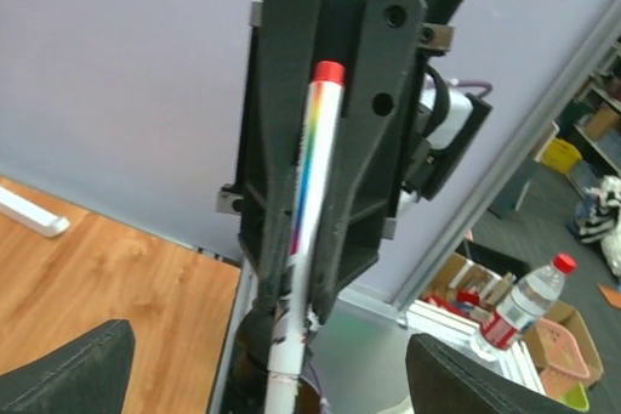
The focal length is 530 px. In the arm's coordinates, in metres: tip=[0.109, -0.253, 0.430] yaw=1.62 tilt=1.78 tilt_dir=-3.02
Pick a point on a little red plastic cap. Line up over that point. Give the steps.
Little red plastic cap: at (329, 73)
Spot straight below the gripper: below the picture
Gap right in the picture: about 0.000 m
Gap up in the picture: about 0.064 m
Picture right, in the arm's axes = (cos(yaw), sin(yaw)) = (cos(1.62), sin(1.62)) = (-0.049, 0.999)
Picture up, in the arm's axes = (-sin(yaw), cos(yaw)) = (-0.999, -0.049)
Move = gap right * picture right + gap up * picture up = 0.000 * (-0.049, 0.999) + 0.064 * (-0.999, -0.049) = (-0.064, -0.003) m
Goal = tip + move = (0.109, -0.253) + (-0.064, -0.003) = (0.045, -0.256) m
Length of the move = sqrt((-0.064)^2 + (-0.003)^2) = 0.064 m
Lined up before the move (within 0.02 m)? 0.064 >= 0.02, so no
